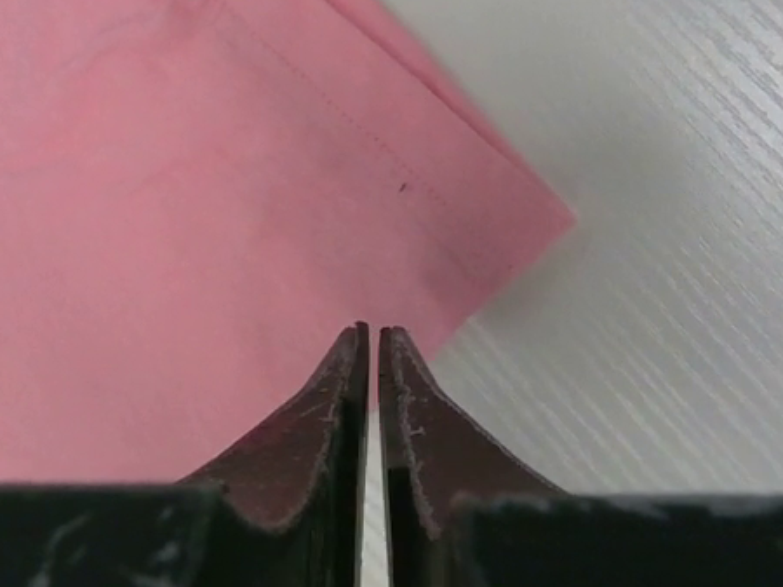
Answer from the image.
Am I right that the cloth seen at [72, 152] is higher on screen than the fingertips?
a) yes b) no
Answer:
a
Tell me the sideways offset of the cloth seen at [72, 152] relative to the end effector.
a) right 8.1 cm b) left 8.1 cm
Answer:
b
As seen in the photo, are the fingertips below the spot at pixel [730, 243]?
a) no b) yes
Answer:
b
